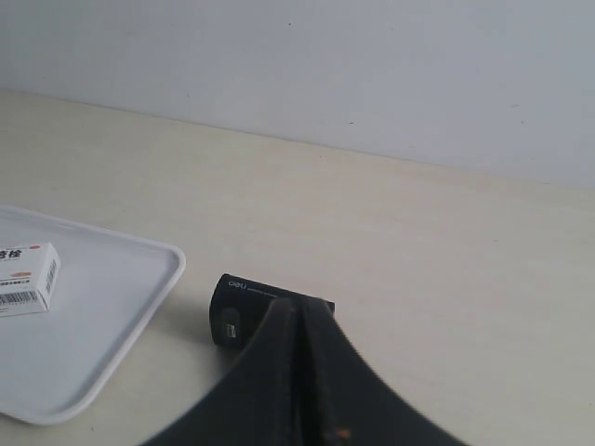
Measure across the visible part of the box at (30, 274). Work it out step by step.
Physical size ≈ 6.3 cm
Opposite edges: (30, 244), (30, 312)
Size in the image = 312 - 244 = 68 px
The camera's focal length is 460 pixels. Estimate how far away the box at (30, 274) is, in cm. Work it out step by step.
Depth = focal length · physical size / size in the image = 460 · 6.3 / 68 = 42.6 cm
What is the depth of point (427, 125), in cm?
59.6
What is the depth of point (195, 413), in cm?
6.9
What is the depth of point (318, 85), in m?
0.605
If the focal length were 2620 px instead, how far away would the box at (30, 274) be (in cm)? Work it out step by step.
Depth = focal length · physical size / size in the image = 2620 · 6.3 / 68 = 242.7 cm
